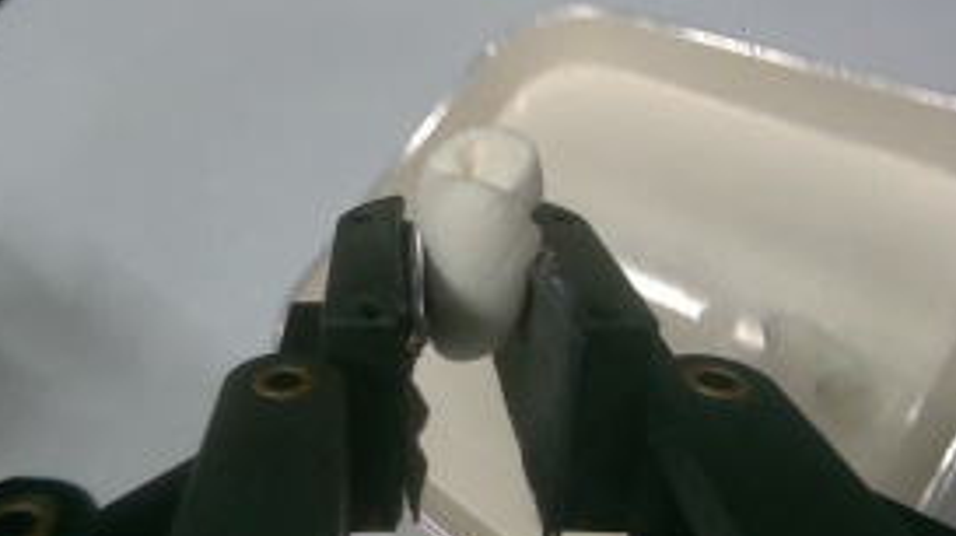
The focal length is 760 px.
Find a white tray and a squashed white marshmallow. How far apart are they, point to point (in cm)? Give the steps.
White tray: pixel (821, 208), depth ≈ 19.3 cm
Squashed white marshmallow: pixel (481, 169), depth ≈ 9.5 cm
Difference across the image ≈ 10.0 cm
Depth difference = 19.3 - 9.5 = 9.8 cm
Total distance = √(difference across the image² + depth difference²) = √(10.0² + 9.8²) = 14.0 cm
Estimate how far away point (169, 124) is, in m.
0.316
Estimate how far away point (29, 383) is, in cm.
27.0
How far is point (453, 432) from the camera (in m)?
0.199
